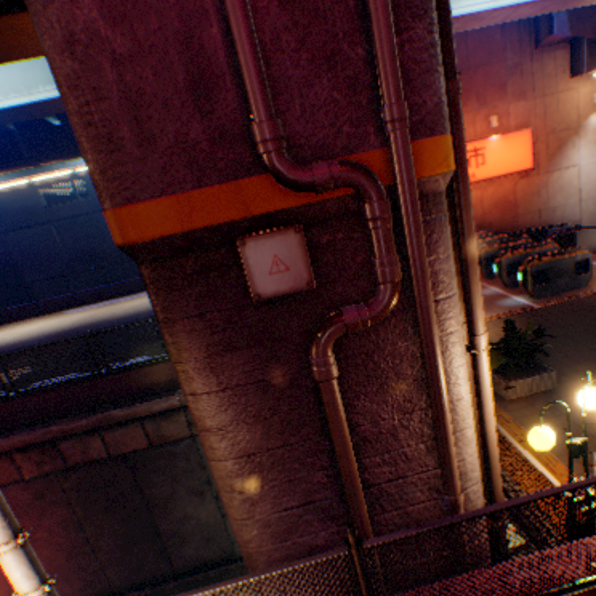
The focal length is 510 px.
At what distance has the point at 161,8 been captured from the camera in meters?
4.55

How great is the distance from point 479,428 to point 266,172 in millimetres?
3953

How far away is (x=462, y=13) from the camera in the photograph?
45.4 ft

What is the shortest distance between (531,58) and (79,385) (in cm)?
2068

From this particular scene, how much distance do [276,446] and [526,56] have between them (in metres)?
21.7

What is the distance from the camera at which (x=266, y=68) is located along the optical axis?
4.67 meters

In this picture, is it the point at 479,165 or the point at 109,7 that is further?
the point at 479,165

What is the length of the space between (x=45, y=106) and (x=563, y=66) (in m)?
19.1

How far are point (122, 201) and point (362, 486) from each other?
3.79 m

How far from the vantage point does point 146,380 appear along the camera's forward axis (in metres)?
14.7

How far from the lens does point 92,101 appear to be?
467 cm

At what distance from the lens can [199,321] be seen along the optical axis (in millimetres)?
5088

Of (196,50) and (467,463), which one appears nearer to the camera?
(196,50)

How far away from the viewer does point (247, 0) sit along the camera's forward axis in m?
4.36

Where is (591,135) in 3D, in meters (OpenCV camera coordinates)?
(12.69, -6.80, 22.30)

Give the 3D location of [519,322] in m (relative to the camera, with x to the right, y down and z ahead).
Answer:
(6.13, 0.73, 13.64)

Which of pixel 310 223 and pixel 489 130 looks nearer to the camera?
pixel 310 223

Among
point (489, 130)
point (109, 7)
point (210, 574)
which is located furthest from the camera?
point (489, 130)

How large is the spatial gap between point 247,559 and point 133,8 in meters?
5.47

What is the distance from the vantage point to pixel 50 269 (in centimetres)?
4598

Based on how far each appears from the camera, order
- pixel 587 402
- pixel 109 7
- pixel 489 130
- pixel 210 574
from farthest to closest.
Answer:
1. pixel 489 130
2. pixel 210 574
3. pixel 587 402
4. pixel 109 7

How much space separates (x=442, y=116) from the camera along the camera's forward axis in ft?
16.2

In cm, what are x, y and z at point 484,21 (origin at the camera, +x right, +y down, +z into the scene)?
(520, -737, 1504)
